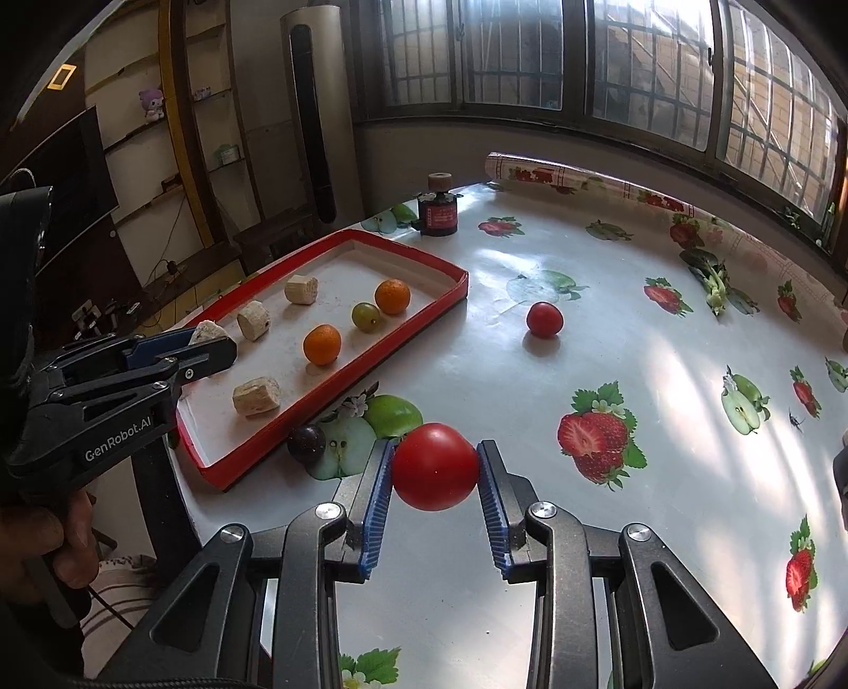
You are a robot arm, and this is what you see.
distance the glossy fruit-print cloth at pixel x=636, y=344 and the red tomato at pixel x=436, y=467
A: 58.9 cm B: 27.4 cm C: 126.8 cm
Answer: B
How wide is the dark plum, for grasping purposes?
Answer: 2.6 cm
